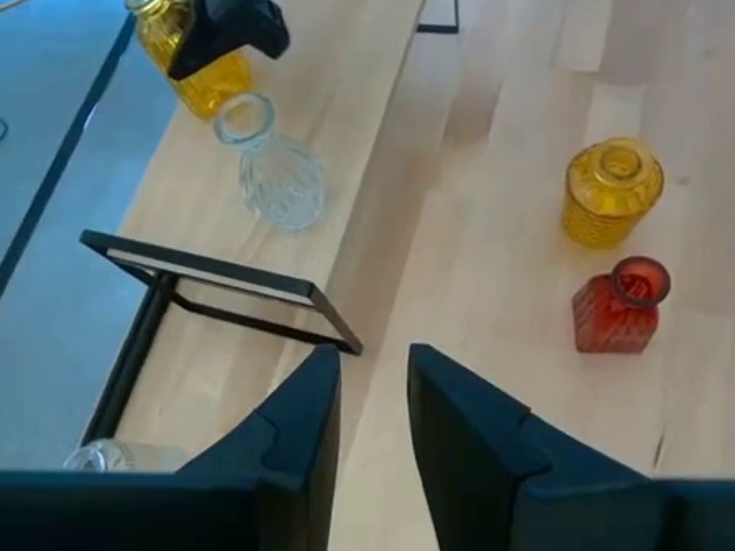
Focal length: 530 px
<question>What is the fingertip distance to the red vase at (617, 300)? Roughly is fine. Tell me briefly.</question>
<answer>Looks like 34 cm.</answer>
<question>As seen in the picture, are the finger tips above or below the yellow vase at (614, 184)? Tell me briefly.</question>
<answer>In the picture, the finger tips are below the yellow vase at (614, 184).</answer>
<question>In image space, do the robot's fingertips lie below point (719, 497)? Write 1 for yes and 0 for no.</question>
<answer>0.</answer>
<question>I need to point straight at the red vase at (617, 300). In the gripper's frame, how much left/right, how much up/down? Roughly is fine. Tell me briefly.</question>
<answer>Go 20 cm to the right and 9 cm down.</answer>
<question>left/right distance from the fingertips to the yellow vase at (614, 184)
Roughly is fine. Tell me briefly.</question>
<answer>My estimate is 22 cm to the right.</answer>
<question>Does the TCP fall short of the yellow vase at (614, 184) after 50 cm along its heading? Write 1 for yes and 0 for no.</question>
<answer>0</answer>
